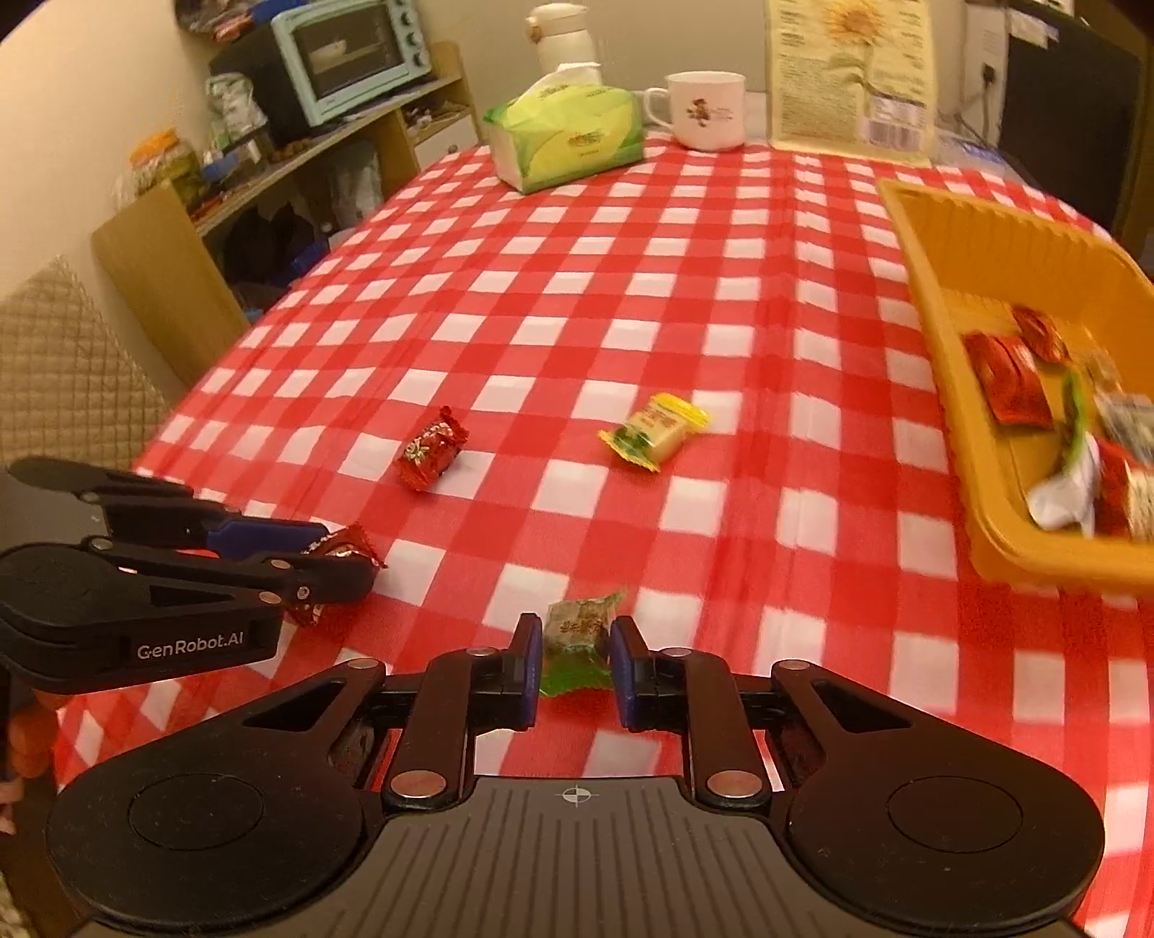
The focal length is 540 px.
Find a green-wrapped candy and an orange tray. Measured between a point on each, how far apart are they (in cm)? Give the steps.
Green-wrapped candy: at (574, 634), depth: about 14.1 cm
Orange tray: at (938, 239), depth: about 26.2 cm
Gap in the image plane: about 31.2 cm
Depth gap = 26.2 - 14.1 = 12.1 cm
Straight-line distance = sqrt(gap in the image plane^2 + depth gap^2) = sqrt(31.2^2 + 12.1^2) = 33.5 cm
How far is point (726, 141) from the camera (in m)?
0.461
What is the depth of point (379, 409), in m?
0.295
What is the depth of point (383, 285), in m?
0.400
